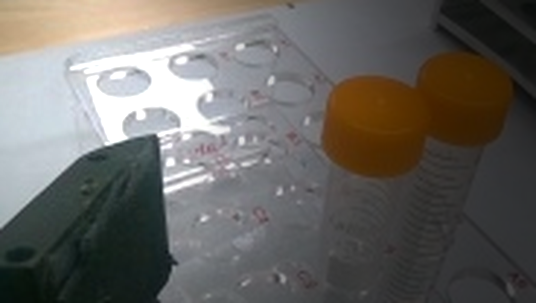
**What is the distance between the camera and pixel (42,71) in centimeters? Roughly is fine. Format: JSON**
{"result_cm": 34}

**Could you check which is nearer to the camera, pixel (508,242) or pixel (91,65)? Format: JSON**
{"result": "pixel (91,65)"}

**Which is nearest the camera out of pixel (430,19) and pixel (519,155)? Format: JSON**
{"result": "pixel (519,155)"}

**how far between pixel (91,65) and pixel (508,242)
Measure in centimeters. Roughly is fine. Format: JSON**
{"result_cm": 18}

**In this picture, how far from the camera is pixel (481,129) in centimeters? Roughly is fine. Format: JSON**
{"result_cm": 13}

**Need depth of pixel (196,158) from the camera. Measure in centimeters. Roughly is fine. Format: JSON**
{"result_cm": 19}

